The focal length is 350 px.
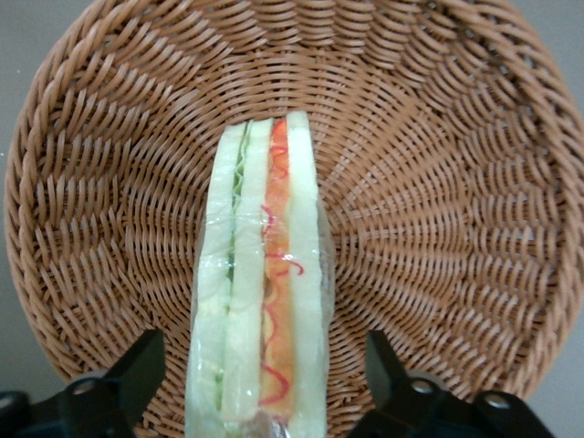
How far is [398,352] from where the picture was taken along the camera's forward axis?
0.230 meters

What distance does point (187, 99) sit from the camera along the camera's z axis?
0.203 m

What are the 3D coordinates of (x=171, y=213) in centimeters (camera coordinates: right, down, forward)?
(-7.6, -0.7, 21.7)

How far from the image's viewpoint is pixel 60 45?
160 mm

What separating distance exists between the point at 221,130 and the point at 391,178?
4.06 inches

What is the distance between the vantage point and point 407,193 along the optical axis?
207mm

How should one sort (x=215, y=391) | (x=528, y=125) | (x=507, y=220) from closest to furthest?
(x=215, y=391), (x=528, y=125), (x=507, y=220)

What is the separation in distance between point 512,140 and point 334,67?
0.326 feet

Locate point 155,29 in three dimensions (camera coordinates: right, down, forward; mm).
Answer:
(-66, -92, 167)

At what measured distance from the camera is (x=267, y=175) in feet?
0.526

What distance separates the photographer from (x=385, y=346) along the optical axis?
131mm

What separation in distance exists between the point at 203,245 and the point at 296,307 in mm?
48

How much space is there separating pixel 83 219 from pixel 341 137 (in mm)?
156

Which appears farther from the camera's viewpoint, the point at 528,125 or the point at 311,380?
the point at 528,125

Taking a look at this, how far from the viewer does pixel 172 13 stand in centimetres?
16.3

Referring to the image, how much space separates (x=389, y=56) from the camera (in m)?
0.186

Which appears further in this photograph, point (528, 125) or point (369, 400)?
point (369, 400)

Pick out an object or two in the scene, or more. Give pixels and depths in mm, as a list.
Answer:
- woven basket [438,182]: 204 mm
- sandwich [265,309]: 130 mm
